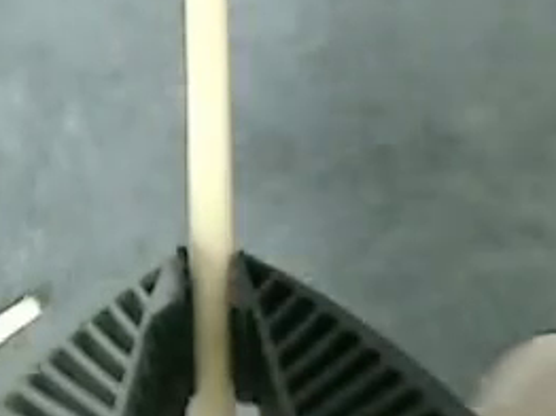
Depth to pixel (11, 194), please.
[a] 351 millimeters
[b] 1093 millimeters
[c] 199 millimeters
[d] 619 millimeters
[c] 199 millimeters
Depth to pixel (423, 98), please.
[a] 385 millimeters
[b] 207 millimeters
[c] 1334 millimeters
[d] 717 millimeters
[b] 207 millimeters
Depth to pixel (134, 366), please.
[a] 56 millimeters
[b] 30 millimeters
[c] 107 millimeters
[c] 107 millimeters
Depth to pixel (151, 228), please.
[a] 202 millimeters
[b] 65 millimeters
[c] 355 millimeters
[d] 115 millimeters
[a] 202 millimeters
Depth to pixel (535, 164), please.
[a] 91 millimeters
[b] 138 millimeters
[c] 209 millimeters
[c] 209 millimeters
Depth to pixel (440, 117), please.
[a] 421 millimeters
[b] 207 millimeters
[b] 207 millimeters
